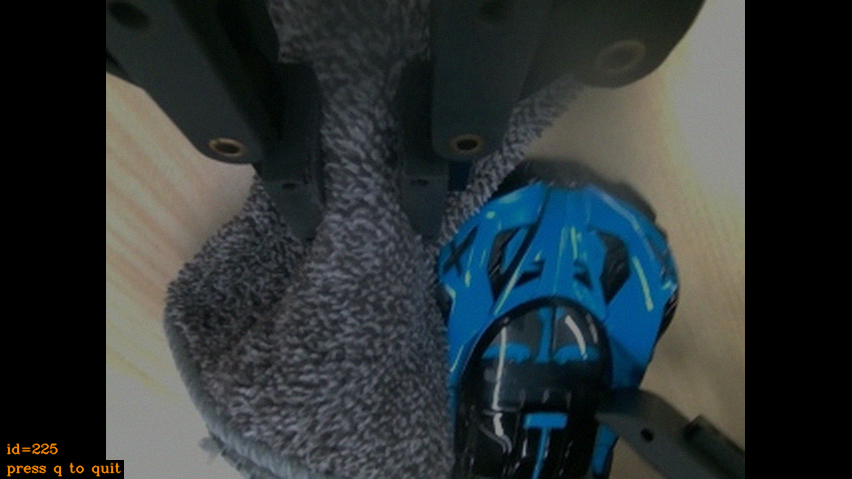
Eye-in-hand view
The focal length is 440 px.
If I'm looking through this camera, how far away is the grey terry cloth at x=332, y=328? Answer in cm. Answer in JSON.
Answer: {"answer_cm": 7.5}
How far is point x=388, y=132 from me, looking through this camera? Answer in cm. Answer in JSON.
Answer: {"answer_cm": 7.7}
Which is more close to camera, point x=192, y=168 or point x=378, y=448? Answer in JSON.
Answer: {"answer": "point x=378, y=448"}
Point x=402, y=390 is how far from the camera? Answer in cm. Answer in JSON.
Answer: {"answer_cm": 7.8}
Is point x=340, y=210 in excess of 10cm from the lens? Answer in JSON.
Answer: {"answer": false}
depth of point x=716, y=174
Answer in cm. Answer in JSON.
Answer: {"answer_cm": 13.0}
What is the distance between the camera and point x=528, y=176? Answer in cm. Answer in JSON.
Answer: {"answer_cm": 12.4}
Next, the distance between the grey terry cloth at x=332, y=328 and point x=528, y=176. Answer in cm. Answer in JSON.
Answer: {"answer_cm": 7.4}
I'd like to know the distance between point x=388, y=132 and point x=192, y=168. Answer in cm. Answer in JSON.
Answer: {"answer_cm": 7.3}
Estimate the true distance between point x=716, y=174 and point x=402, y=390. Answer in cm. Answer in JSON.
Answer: {"answer_cm": 11.4}
